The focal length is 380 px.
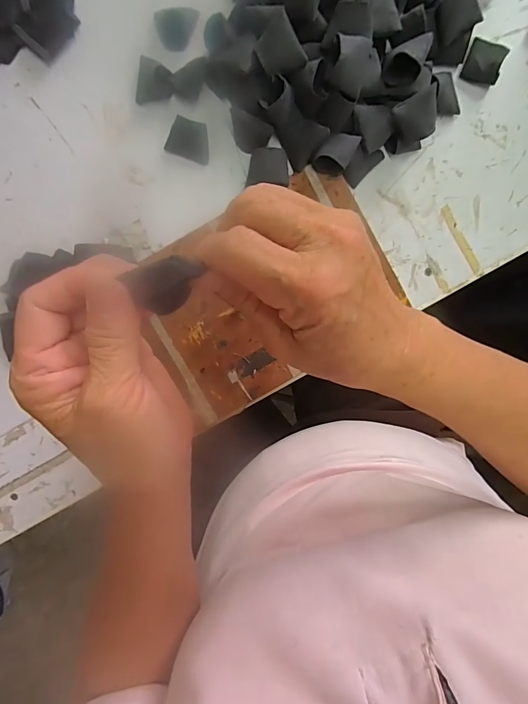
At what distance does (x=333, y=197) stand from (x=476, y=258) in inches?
6.35

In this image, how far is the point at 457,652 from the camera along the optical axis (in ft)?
0.539

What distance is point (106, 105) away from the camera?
388 mm

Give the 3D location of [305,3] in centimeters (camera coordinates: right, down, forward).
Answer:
(3.5, -29.0, 31.7)

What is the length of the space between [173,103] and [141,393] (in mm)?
351

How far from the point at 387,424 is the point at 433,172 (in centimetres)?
26.3

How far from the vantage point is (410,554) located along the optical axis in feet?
0.713

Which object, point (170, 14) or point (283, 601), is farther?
point (170, 14)

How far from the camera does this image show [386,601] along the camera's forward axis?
193 mm

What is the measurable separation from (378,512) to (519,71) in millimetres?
448

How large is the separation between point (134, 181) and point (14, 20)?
0.182 metres

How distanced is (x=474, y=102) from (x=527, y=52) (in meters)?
0.070

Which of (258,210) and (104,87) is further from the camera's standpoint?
(104,87)

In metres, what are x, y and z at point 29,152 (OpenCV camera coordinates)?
(-0.239, -0.203, 0.389)

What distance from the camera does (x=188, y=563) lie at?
0.249 metres

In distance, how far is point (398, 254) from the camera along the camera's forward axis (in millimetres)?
393

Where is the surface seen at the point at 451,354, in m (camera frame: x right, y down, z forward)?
(0.095, 0.001, 0.192)

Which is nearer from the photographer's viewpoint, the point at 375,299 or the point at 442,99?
the point at 375,299

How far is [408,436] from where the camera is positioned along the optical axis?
14.78 inches

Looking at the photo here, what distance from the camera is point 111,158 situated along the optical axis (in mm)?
389

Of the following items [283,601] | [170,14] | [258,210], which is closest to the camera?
[258,210]

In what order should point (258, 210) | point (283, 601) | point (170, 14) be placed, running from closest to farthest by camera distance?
point (258, 210) < point (283, 601) < point (170, 14)

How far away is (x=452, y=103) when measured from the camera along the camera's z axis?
1.235 feet
